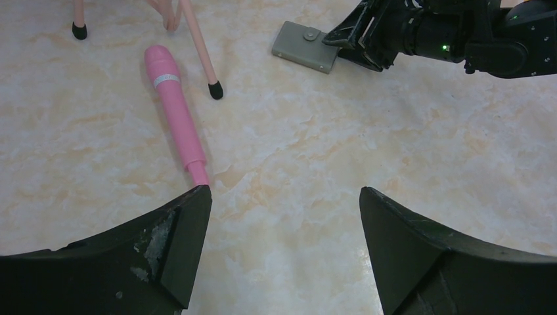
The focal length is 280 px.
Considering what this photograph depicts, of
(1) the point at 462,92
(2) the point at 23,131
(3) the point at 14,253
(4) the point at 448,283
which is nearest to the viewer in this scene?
(4) the point at 448,283

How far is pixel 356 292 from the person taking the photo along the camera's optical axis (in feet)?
1.124

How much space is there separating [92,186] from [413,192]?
1.430 feet

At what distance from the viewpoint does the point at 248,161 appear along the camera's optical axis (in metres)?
0.401

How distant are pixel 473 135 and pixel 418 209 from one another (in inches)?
6.85

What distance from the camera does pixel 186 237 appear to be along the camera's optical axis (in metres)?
0.113

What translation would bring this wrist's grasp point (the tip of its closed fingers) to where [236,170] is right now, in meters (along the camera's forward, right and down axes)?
(0.244, -0.064, -0.001)

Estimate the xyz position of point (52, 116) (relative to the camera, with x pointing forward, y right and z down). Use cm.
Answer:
(40.1, -33.0, -5.9)

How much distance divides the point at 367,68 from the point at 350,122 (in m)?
0.122

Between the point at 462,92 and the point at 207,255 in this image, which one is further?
the point at 462,92

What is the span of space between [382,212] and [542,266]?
7.0 cm

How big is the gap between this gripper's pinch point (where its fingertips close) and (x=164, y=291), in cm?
7.3

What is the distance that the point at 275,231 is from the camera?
0.364 metres

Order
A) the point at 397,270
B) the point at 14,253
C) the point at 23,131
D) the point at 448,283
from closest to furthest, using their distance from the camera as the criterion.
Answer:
the point at 448,283 → the point at 397,270 → the point at 14,253 → the point at 23,131

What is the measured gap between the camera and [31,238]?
1.090 ft

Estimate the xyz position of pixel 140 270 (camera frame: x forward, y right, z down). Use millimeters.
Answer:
(78, -40, 31)

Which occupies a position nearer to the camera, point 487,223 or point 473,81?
point 487,223

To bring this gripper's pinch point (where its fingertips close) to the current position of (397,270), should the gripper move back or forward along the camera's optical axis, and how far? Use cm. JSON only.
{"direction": "back", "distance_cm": 5.1}

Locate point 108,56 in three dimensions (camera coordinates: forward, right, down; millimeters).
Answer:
(456, -284, -165)

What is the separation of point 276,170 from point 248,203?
6.1 centimetres

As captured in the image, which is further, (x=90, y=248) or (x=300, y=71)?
(x=300, y=71)

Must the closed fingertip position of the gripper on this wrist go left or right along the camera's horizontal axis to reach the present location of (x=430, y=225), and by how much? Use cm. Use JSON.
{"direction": "right", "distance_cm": 4.8}

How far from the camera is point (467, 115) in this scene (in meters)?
0.475

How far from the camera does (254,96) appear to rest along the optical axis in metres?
0.450

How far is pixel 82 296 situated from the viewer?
0.188ft

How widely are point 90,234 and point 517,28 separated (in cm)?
51.5

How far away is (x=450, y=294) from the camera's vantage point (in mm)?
67
